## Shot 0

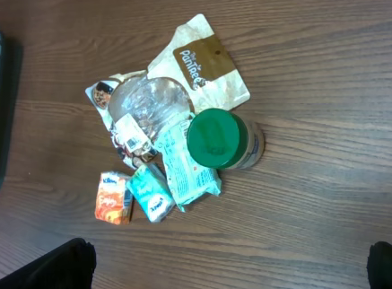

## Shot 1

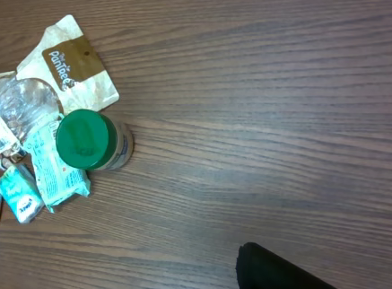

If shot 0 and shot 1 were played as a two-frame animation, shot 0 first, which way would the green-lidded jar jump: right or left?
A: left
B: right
A
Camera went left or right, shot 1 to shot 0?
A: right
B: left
B
